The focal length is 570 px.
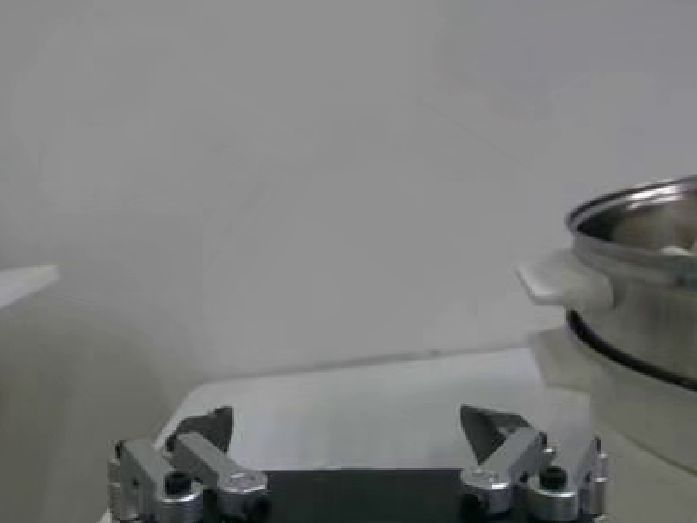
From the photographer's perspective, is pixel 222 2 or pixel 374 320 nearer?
pixel 222 2

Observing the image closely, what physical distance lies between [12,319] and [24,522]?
0.34 metres

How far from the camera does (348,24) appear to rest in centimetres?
66.7

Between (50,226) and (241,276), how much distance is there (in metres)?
0.27

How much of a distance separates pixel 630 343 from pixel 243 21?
551mm

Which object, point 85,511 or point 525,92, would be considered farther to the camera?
point 85,511

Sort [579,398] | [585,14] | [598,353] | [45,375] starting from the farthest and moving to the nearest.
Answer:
1. [45,375]
2. [585,14]
3. [579,398]
4. [598,353]

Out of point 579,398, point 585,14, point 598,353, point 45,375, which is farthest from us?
point 45,375

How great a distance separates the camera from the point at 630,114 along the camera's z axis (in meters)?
0.68

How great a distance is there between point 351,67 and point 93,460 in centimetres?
66.5

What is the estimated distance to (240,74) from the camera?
68.5 centimetres

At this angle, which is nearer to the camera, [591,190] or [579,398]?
[579,398]

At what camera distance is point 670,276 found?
0.986 ft

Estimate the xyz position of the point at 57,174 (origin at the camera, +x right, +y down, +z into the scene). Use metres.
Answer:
(-0.381, -0.113, 0.721)

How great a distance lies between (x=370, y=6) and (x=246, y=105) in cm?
18.4

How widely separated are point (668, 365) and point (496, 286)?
0.41m

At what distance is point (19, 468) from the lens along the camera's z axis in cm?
82.1

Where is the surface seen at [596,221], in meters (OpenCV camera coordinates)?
(0.186, -0.030, 0.437)

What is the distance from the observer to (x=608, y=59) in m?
0.66

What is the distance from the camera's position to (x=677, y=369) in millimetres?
313

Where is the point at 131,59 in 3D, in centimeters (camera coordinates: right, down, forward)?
(-26.6, -24.7, 68.6)

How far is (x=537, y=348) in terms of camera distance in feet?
1.38

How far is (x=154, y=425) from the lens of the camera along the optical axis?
795 mm
